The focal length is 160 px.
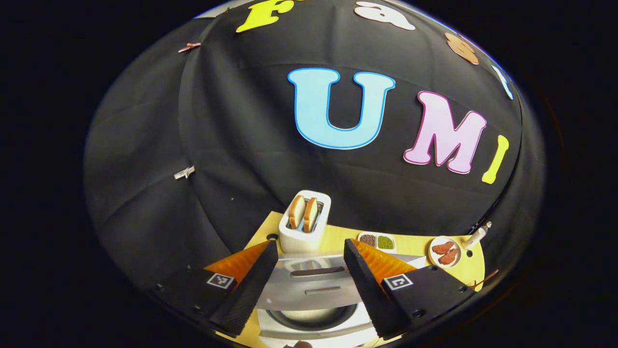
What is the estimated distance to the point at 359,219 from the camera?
643mm

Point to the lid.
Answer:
(311, 285)

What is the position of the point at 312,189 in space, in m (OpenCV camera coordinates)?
(0.010, 0.054, 0.622)

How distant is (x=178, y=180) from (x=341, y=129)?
72.5 centimetres

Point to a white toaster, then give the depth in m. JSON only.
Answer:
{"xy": [301, 242], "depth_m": 0.399}

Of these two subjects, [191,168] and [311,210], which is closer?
[311,210]

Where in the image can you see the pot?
[311, 316]

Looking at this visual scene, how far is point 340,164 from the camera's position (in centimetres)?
54.0

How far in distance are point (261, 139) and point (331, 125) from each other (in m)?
0.264

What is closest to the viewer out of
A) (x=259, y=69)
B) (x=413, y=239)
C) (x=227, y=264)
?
(x=227, y=264)

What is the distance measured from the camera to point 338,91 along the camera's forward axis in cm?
40.4

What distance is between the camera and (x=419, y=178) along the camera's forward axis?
0.481 meters

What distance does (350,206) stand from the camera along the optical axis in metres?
0.619

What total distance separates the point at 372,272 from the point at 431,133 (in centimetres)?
53.3

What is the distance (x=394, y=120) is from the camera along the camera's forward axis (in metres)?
0.409

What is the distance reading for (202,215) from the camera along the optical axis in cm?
66.4

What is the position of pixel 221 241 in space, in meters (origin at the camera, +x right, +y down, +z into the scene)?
(-0.562, 0.458, 0.787)

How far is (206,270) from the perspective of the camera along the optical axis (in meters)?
0.071

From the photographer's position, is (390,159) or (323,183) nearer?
(390,159)

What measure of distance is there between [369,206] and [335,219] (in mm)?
170
